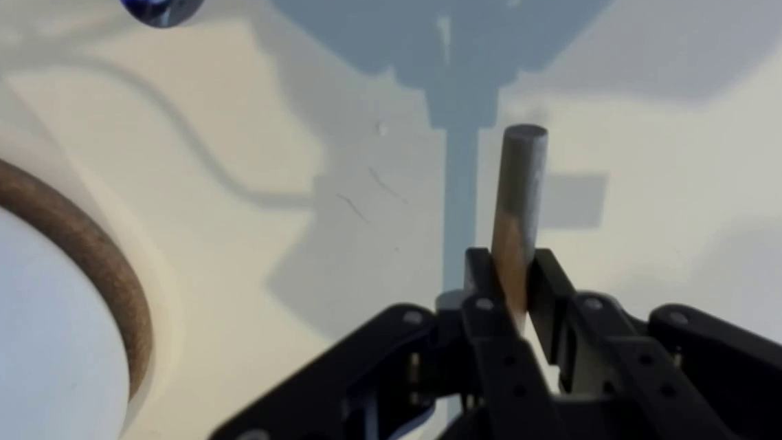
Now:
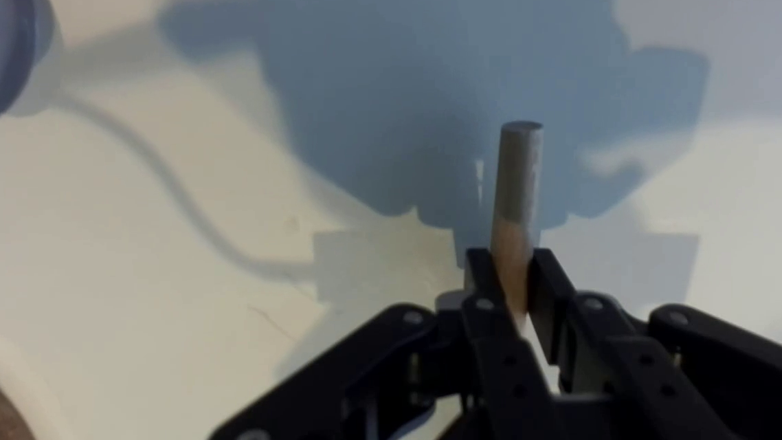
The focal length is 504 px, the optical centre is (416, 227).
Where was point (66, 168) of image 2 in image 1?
[209, 71]
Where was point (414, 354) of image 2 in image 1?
on the gripper
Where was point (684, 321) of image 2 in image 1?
on the gripper
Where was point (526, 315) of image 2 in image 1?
moved
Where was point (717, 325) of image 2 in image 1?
on the gripper
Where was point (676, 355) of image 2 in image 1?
on the gripper
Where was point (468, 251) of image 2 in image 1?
on the gripper
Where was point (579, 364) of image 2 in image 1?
on the gripper
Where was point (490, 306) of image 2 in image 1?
on the gripper
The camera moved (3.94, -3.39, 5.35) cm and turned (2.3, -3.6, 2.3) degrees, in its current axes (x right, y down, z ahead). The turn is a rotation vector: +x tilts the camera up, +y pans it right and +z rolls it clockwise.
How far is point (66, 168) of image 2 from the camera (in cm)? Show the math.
In image 1: (209, 71)
Lens distortion: small
Corrected for the turn = (209, 71) rotated by (-2.3, 3.6, -2.3) degrees = (242, 104)
Disparity in x = 242 - 66 = 176 px
Pixels from centre = 242 - 416 = -174 px
Depth = (focal length * move right - pixels from centre * move ahead) / disparity = (504 * 3.94 - (-174) * 5.35) / 176 = (1985.76 - (-930.9)) / 176 = 2916.66 / 176 = 16.6 cm
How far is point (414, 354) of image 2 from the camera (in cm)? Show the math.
In image 1: it moves with the camera, so can't triangulate
Estimated depth ~ 11.3 cm
